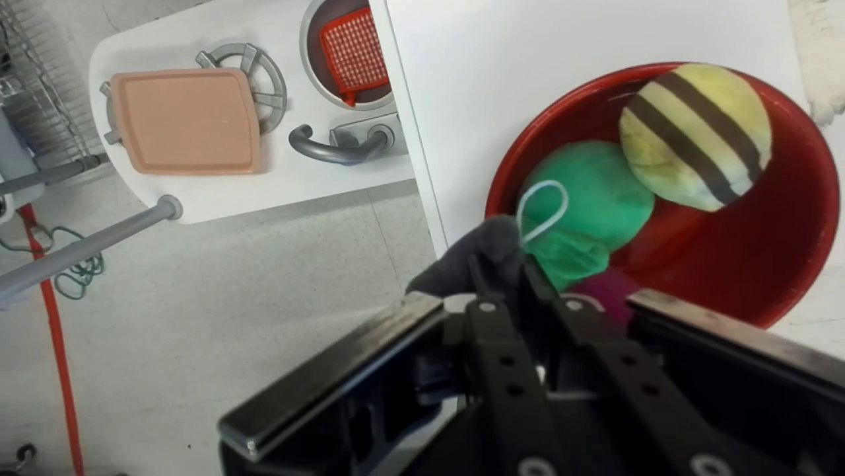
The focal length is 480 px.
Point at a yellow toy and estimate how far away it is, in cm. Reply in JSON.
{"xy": [696, 135], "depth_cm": 17.9}
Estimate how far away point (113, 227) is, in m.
0.67
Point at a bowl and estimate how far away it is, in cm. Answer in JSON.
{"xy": [752, 258], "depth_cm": 25.6}
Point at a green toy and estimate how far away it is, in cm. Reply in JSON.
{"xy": [600, 192], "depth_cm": 23.0}
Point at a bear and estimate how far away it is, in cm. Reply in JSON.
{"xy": [458, 262], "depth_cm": 16.6}
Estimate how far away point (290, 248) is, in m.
1.28
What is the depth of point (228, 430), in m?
0.09
